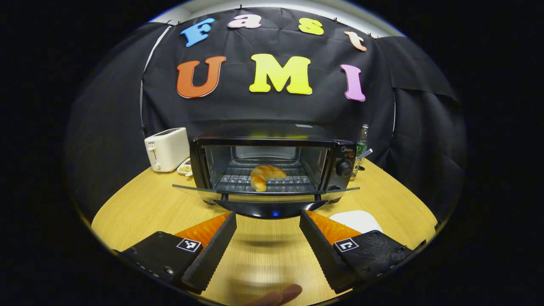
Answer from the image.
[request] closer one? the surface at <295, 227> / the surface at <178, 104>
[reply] The surface at <295, 227>.
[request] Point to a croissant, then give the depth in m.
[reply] <264, 175>, 0.295 m
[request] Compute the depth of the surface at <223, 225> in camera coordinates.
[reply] 0.106 m.
